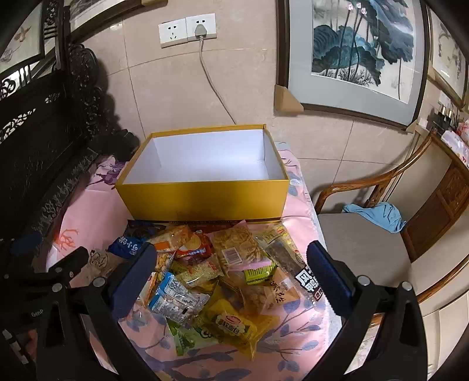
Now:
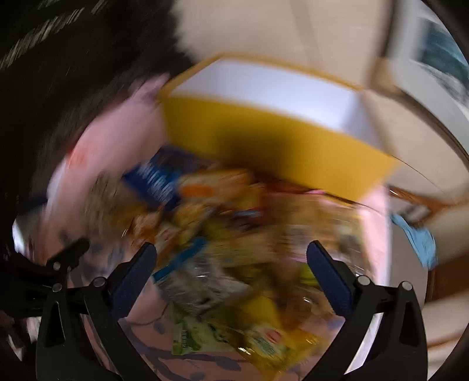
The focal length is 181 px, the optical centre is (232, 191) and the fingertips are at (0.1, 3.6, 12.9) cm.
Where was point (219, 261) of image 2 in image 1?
[185, 283]
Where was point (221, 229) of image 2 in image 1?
[182, 266]
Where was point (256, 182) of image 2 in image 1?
[196, 229]
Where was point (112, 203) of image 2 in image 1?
[106, 268]
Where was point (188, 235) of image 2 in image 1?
[162, 275]
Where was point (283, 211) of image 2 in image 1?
[218, 242]
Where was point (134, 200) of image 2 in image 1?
[122, 262]
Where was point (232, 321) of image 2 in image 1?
[205, 318]
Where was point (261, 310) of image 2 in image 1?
[221, 306]
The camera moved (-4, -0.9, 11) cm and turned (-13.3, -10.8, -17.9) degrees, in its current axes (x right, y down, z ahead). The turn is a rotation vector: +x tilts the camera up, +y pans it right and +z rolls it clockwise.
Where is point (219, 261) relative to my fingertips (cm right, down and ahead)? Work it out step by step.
In image 1: (185, 283)
Lens distortion: too large to triangulate
Estimated depth ≈ 16.6 cm
Right of the camera ≈ -1.2 cm
Down from the camera ≈ 6.7 cm
From the fingertips = (right, down, depth) - fingertips = (-1.2, 6.7, 16.6) - (0.1, 3.6, 12.9) = (-1.3, 3.1, 3.7) cm
Between the fingers? no
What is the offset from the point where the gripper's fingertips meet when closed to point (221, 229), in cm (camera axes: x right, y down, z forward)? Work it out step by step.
In image 1: (182, 266)
Lens distortion: too large to triangulate
Estimated depth ≈ 22.0 cm
Right of the camera = (x - centre x) · depth / focal length = (221 - 232) · 22.0 / 181 = -1.3 cm
Down from the camera = (y - centre y) · depth / focal length = (229 - 191) · 22.0 / 181 = 4.6 cm
From the fingertips = (right, down, depth) - fingertips = (-1.3, 4.6, 22.0) - (0.1, 3.6, 12.9) = (-1.4, 1.0, 9.1) cm
Between the fingers? no
